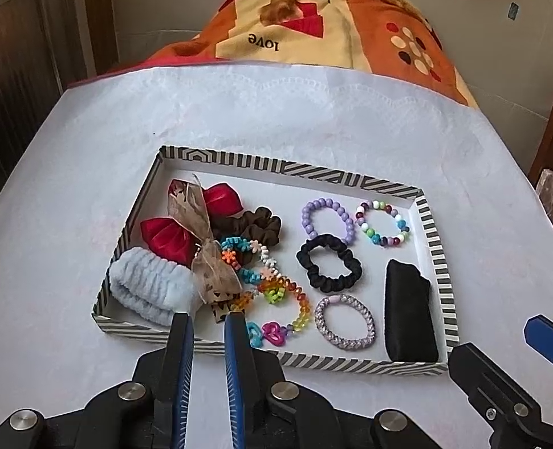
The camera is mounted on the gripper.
How do the brown scrunchie @ (250, 221) and the black pouch @ (410, 318) compare, which is closer to the camera?
A) the brown scrunchie
B) the black pouch
Answer: B
From this vantage point, how far off is the black scrunchie @ (330, 264)?
A) 36.6 cm
B) 73.7 cm
C) 148.8 cm
Answer: A
Does the patterned orange quilt @ (330, 16) lie farther from the camera than the striped-rim tray @ (435, 250)?
A) No
B) Yes
Answer: B
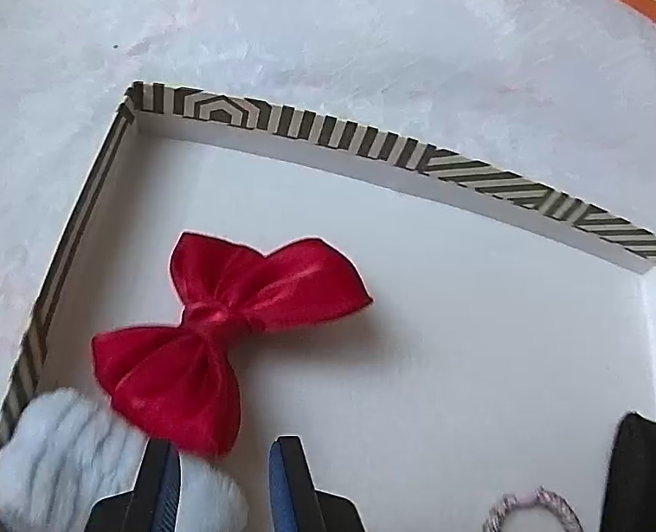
How do the black pouch @ (638, 515) and the point at (647, 209) compare, which is closer to the camera?
A) the point at (647, 209)
B) the black pouch @ (638, 515)
Answer: B
From this vantage point, how far off is the fluffy white scrunchie @ (71, 472)?
A) 13.6 cm
B) 1.3 cm
C) 2.9 cm
D) 6.3 cm
Answer: A
Does the point at (170, 251) lie farther from the camera than the red bow @ (218, 334)?
A) Yes
B) No
Answer: A
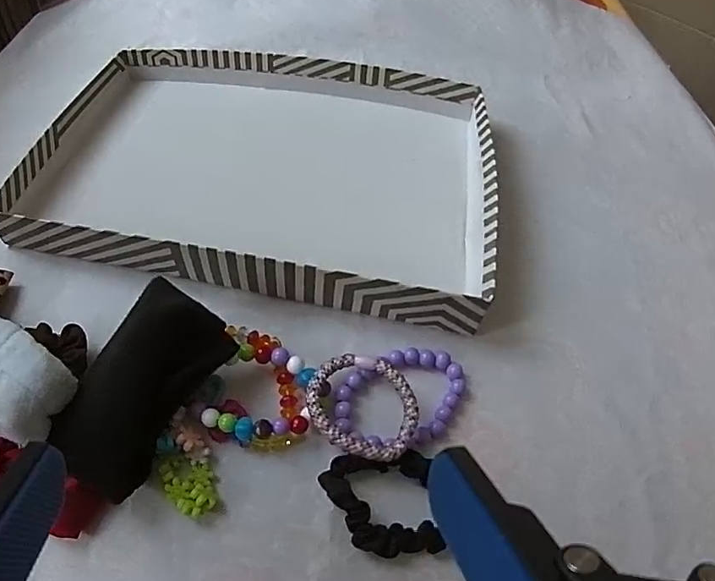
How do the black scrunchie @ (380, 512) and the white table @ (646, 323) compare, which is closer to the camera?
A) the white table
B) the black scrunchie
Answer: B
From this vantage point, how far off is the point at (376, 193)?
A) 17.4 cm
B) 36.6 cm
C) 8.3 cm
D) 76.9 cm
Answer: B
Does the point at (408, 13) lie farther from the camera than the black pouch @ (147, 391)?
A) No
B) Yes
Answer: B
